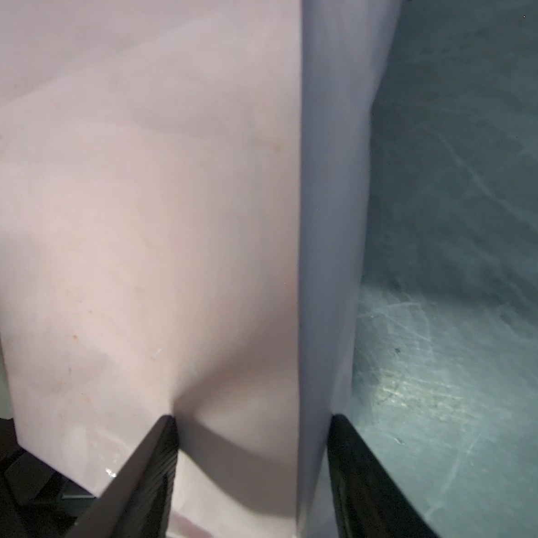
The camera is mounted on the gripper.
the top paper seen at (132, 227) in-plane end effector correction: left: 3 centimeters, then up: 6 centimeters
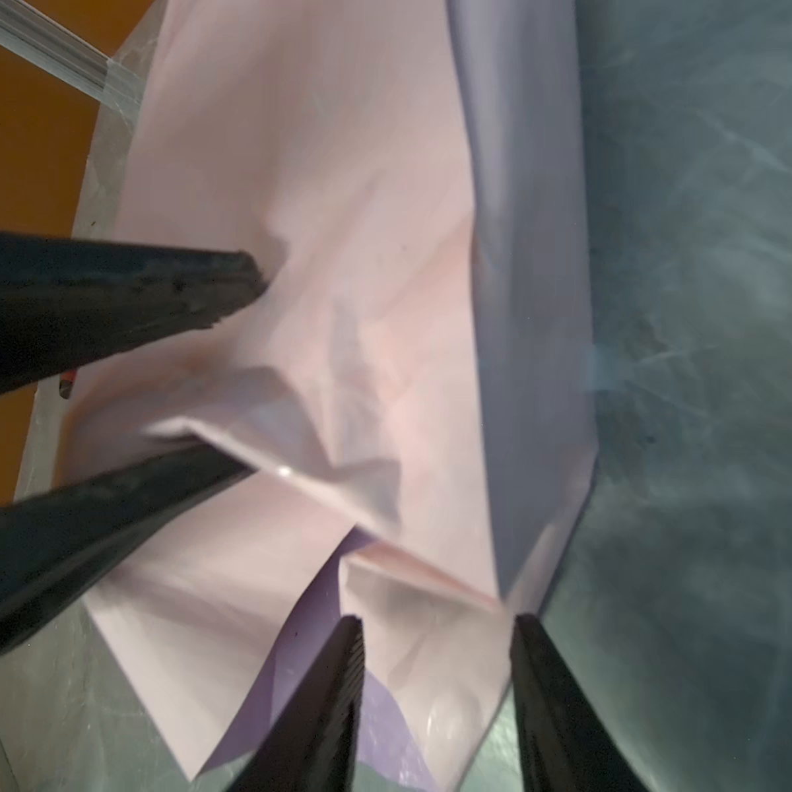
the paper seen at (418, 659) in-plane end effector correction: left: 0 centimeters, then down: 5 centimeters
